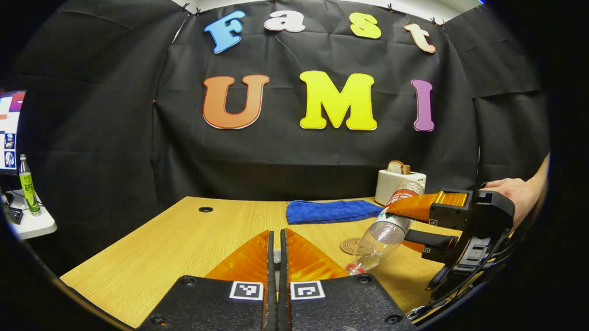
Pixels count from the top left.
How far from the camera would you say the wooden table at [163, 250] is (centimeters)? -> 28.3
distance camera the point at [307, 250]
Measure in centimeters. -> 12.0
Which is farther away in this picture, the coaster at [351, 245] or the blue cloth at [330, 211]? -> blue cloth
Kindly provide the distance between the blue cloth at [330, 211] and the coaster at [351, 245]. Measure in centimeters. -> 19.6
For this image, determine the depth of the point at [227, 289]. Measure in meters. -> 0.064
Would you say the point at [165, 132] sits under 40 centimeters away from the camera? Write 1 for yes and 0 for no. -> 0
